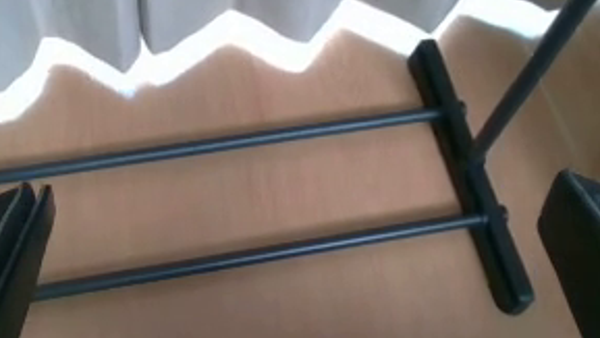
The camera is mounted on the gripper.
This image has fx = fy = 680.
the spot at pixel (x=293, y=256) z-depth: 0.846 m.
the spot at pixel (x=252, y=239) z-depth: 0.853 m.
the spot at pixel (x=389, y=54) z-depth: 1.035 m.
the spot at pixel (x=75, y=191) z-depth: 0.857 m.
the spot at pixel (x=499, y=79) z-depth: 1.038 m.
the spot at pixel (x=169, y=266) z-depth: 0.809 m.
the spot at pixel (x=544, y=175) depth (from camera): 0.954 m.
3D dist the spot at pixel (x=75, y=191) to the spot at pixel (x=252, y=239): 0.237 m.
